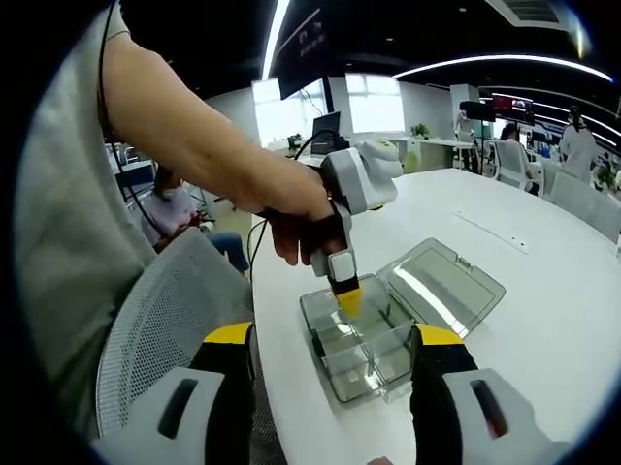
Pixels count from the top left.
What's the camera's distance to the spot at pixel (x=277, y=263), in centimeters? 44.5 centimeters, roughly.
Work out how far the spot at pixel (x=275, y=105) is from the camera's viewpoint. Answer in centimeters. I'd estimate 329.5 centimeters.
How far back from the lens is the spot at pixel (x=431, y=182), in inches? The spot at pixel (x=431, y=182) sits about 33.1 inches away.
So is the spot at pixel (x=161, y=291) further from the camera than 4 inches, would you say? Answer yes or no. yes
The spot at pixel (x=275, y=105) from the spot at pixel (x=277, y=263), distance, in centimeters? 396.4 centimeters or so.
